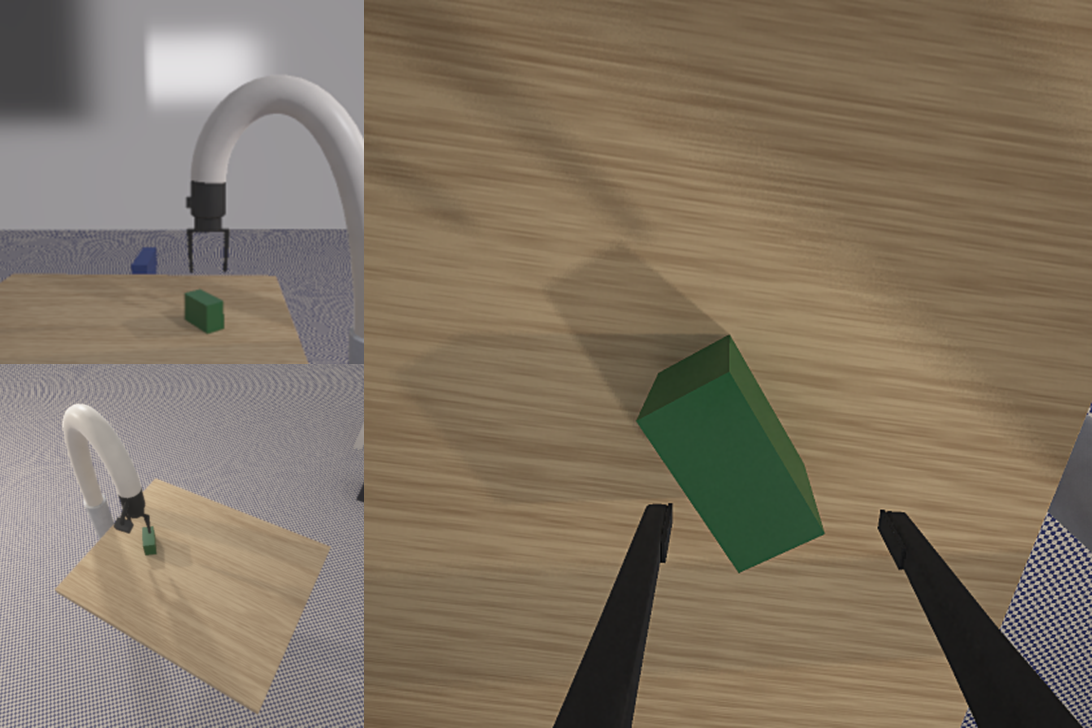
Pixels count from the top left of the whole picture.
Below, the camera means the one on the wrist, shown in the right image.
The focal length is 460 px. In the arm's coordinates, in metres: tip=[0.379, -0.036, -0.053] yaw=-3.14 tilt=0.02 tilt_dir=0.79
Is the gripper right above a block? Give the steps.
Block: at (731, 455)
Spot straight below the gripper: (765, 443)
Gap right in the picture ≈ -0.014 m
Gap up in the picture ≈ -0.006 m
Picture right, in the arm's axes = (cos(yaw), sin(yaw)) = (cos(-3.14), sin(-3.14)) = (-1.000, -0.002)
Picture up, in the arm's axes = (-sin(yaw), cos(yaw)) = (0.002, -1.000)
Move = gap right × picture right + gap up × picture up = -0.014 × (-1.000, -0.002) + (-0.006) × (0.002, -1.000) = (0.014, 0.006) m
New position = tip + move = (0.379, -0.036) + (0.014, 0.006) = (0.393, -0.030) m
Length of the move = √(0.014² + 0.006²) = 0.015 m
Lined up (within 0.02 m)? 0.015 < 0.02, so yes
